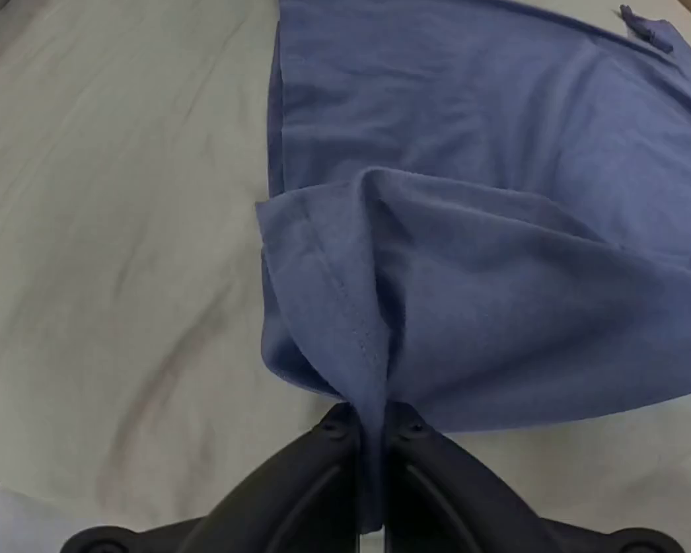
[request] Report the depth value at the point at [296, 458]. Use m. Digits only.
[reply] 0.081
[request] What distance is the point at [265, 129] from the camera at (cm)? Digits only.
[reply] 21.2
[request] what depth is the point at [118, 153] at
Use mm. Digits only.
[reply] 205
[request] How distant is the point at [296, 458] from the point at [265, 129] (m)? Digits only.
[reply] 0.189
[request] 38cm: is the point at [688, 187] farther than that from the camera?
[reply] no
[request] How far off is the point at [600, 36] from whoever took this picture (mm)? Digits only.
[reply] 273
